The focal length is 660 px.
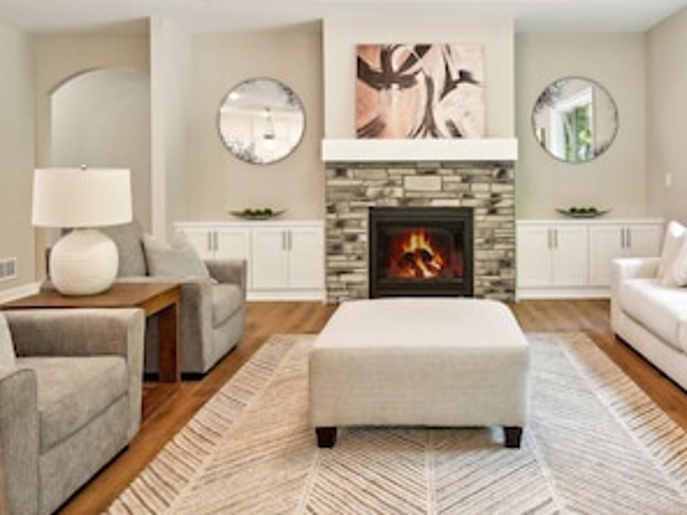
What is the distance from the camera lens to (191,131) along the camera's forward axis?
638 centimetres

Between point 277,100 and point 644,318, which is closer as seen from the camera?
point 644,318

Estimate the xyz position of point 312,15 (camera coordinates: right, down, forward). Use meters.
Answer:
(-0.25, -2.08, 5.48)

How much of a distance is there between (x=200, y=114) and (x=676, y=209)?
443 cm

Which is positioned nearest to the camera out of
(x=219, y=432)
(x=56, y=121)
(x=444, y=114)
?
(x=219, y=432)

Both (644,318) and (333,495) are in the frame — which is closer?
(333,495)

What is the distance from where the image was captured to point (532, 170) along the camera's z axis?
6.10 metres

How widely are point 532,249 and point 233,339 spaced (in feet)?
9.45

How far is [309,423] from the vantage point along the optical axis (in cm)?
308

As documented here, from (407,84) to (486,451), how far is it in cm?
368

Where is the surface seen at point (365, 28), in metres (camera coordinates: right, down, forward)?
(0.21, -2.00, 5.56)

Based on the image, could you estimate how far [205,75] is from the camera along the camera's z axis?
6.33 m

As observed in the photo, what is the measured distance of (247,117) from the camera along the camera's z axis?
6313 mm

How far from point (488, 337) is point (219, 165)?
4254mm

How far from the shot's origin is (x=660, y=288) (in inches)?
150

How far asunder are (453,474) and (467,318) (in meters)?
0.75

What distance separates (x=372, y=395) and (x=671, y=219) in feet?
13.2

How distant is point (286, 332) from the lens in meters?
4.90

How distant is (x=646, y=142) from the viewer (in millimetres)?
5960

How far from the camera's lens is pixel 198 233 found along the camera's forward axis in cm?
614

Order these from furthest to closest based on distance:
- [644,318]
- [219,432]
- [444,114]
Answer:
[444,114]
[644,318]
[219,432]

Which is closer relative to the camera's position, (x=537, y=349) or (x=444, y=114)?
(x=537, y=349)

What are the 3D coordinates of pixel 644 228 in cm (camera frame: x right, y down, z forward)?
(279, -27, 580)
